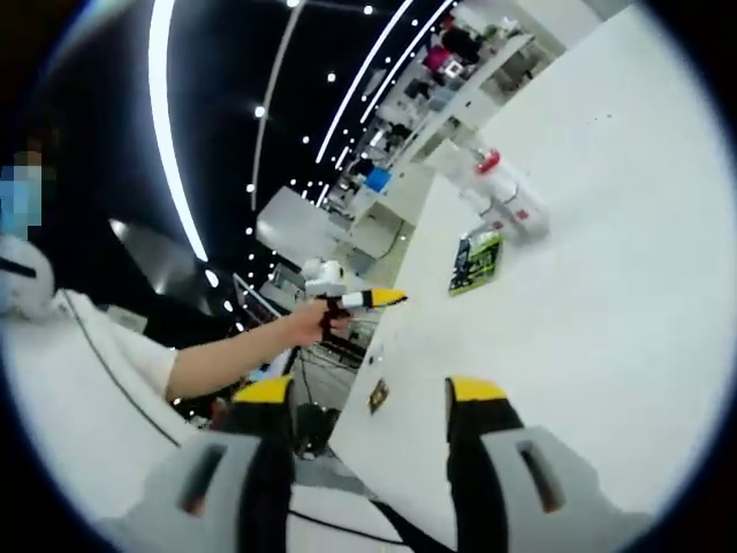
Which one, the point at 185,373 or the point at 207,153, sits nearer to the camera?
the point at 185,373

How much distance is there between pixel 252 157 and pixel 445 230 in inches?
146.24

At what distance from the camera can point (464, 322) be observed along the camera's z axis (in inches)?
13.91

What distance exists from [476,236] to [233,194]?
4.013m

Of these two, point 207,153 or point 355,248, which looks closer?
point 207,153

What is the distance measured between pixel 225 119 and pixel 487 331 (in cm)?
320.5

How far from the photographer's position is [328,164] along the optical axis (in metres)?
5.357

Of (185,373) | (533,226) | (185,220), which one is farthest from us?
(185,220)

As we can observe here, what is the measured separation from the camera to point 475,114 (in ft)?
5.394

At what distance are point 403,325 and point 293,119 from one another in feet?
14.222

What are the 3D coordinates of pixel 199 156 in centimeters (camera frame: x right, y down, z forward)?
(-201.9, -140.0, 208.0)

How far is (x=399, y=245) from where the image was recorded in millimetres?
3641

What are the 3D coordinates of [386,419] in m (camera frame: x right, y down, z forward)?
(0.029, 0.257, 0.369)

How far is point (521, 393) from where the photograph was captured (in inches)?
7.65

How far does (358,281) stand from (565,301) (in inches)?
81.06

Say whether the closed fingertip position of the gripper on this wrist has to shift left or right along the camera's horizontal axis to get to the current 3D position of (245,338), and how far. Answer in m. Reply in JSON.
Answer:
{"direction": "left", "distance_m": 0.237}

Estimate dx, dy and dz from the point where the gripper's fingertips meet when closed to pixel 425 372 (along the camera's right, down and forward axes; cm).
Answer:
(8.0, 10.6, 23.8)

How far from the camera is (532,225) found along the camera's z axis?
271mm

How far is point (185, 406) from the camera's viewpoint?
3.731 meters

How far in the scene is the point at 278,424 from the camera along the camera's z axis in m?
0.069

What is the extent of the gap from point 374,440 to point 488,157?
1.580 feet

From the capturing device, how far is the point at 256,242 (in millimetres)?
5086

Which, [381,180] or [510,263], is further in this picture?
[381,180]

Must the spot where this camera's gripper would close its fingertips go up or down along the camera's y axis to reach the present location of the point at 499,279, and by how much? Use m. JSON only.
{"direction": "up", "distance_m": 0.047}

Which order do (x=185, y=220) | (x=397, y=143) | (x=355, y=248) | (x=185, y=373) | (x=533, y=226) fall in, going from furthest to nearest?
(x=397, y=143), (x=355, y=248), (x=185, y=220), (x=185, y=373), (x=533, y=226)

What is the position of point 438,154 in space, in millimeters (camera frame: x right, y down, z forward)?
(96, -169, 303)

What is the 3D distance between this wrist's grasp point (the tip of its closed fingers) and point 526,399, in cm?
17.5
